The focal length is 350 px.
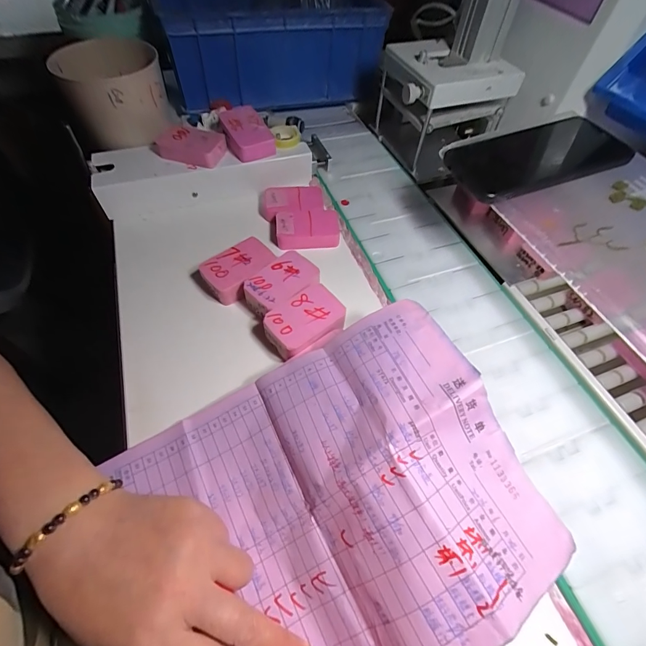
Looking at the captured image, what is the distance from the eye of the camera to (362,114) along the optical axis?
23.44 inches

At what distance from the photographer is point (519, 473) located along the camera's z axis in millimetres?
225

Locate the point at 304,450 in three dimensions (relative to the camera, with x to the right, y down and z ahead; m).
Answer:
(-0.013, 0.090, 0.246)

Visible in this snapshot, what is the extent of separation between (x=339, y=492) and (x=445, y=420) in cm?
8.2

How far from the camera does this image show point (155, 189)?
0.412 metres

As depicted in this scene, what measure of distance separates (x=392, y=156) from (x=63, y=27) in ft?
1.711

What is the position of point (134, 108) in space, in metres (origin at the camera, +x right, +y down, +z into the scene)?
(-0.221, -0.251, 0.408)

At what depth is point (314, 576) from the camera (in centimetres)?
22.7

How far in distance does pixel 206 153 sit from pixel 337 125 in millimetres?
252

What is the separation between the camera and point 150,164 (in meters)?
0.418

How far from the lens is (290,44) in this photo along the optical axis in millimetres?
574

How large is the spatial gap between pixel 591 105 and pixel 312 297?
404 millimetres

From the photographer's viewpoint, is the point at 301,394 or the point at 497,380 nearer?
the point at 301,394

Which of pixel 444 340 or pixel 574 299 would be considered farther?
pixel 574 299

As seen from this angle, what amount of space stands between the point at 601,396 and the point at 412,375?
204 millimetres

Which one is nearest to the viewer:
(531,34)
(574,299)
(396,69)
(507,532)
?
(507,532)

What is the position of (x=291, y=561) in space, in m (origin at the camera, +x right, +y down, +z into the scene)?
(-0.021, 0.161, 0.236)

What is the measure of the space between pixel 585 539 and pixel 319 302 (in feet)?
0.873

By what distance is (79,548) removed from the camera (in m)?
0.190

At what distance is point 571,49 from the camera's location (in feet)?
1.284

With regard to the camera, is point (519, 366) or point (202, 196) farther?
point (202, 196)

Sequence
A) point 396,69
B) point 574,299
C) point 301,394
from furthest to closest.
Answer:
point 396,69 > point 574,299 > point 301,394

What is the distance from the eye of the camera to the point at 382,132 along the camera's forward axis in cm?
55.4
